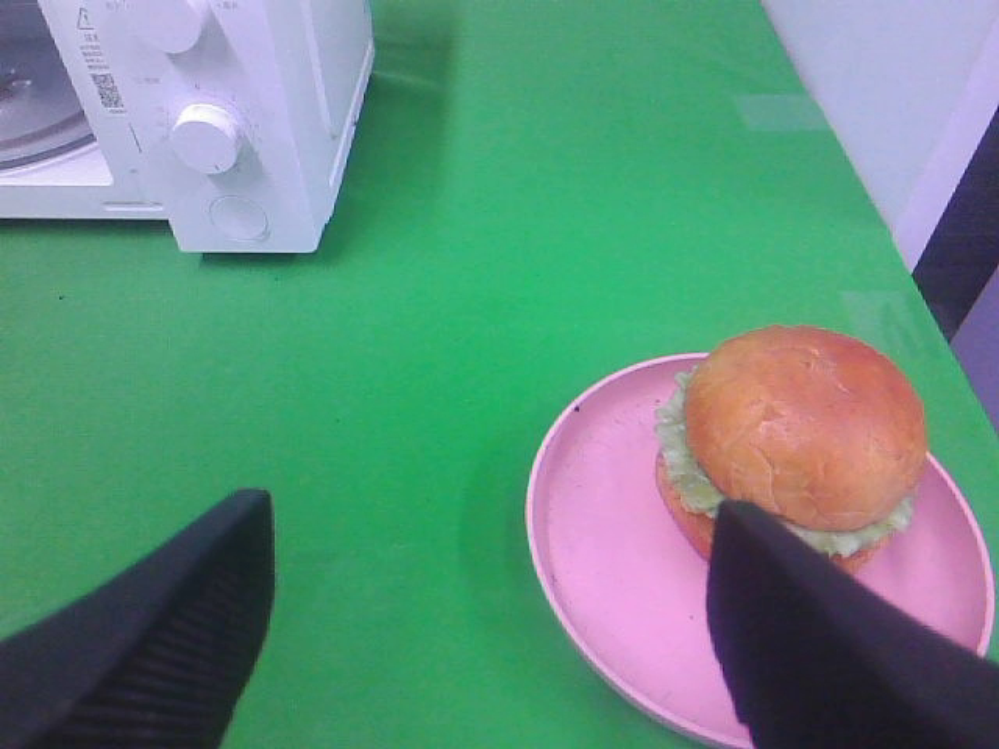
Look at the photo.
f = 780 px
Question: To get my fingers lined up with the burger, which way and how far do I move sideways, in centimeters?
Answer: 13 centimeters to the right, more or less.

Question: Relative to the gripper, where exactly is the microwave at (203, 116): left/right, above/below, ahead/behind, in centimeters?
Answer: Move 16 centimeters to the left, 4 centimeters up and 35 centimeters forward.

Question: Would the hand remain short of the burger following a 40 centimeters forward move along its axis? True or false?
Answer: false

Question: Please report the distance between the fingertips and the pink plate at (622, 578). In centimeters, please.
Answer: The pink plate is 27 centimeters away.

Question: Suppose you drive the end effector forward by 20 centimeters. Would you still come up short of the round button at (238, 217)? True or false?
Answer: true

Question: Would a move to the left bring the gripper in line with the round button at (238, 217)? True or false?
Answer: true

